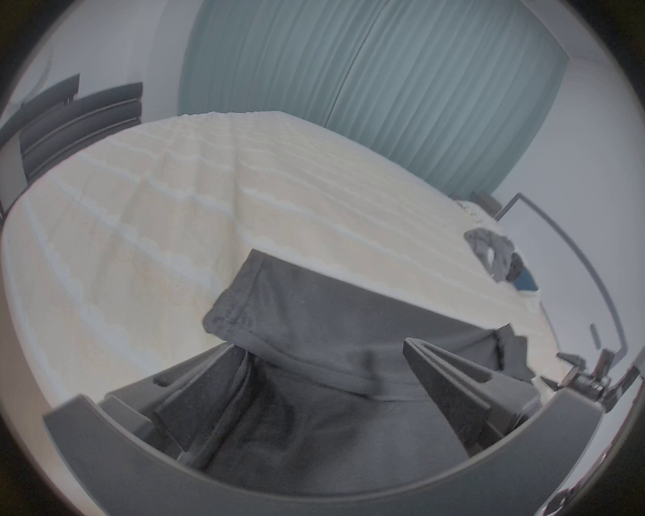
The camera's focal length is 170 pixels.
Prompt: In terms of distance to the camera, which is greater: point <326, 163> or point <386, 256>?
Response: point <326, 163>

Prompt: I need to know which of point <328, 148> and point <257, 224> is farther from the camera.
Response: point <328, 148>

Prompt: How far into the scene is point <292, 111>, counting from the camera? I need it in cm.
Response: 117.5

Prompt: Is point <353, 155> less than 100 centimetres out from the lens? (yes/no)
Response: Yes.

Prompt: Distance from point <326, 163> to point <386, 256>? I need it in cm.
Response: 31.0

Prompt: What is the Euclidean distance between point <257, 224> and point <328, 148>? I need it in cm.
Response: 51.4

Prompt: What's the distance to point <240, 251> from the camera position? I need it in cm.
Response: 16.1

